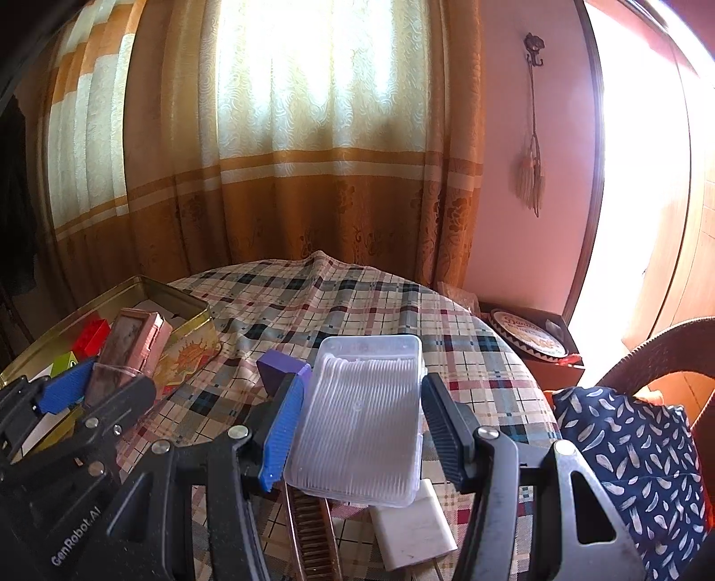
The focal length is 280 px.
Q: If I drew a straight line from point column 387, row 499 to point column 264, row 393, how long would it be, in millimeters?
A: Roughly 156 mm.
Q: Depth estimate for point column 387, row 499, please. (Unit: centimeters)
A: Looks like 8.2 cm.
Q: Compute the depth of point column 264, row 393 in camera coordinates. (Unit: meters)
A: I'd estimate 0.210 m.
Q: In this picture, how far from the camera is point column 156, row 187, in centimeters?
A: I'd say 55.1 cm.
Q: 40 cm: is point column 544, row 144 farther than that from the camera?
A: Yes
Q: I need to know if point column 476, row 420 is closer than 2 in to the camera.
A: No
